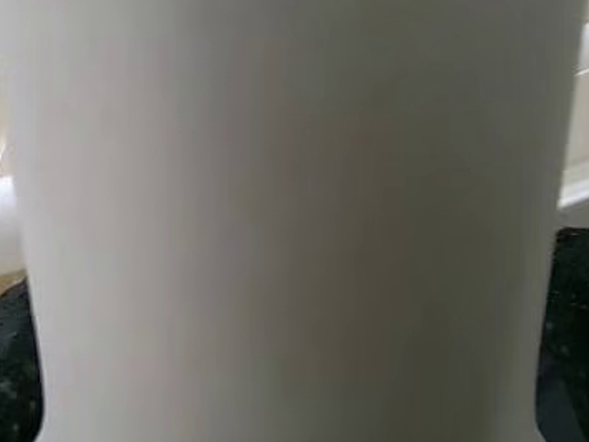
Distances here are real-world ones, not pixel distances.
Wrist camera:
**Question:** Next, the distance between pixel (278, 146) and pixel (429, 182).
**Answer:** Between pixel (278, 146) and pixel (429, 182), the distance is 0.5 inches.

**Question:** What's the range from the camera to pixel (406, 43)?
**Answer:** The estimated depth of pixel (406, 43) from the camera is 1.8 inches.

**Question:** How long would a straight line from pixel (406, 43) to pixel (214, 19) be?
**Answer:** In the real scene, pixel (406, 43) and pixel (214, 19) are separated by 0.5 inches, point to point.

**Question:** Distance of pixel (278, 146) from the lens?
**Answer:** Pixel (278, 146) is at a depth of 1.9 inches.

**Question:** How far does pixel (404, 14) lie from the point of view of this shot?
**Answer:** Pixel (404, 14) sits 1.8 inches from the camera.

**Question:** How far is pixel (215, 361) from where the picture was taken?
**Answer:** Seen from the camera, pixel (215, 361) lies at a depth of 2.1 inches.

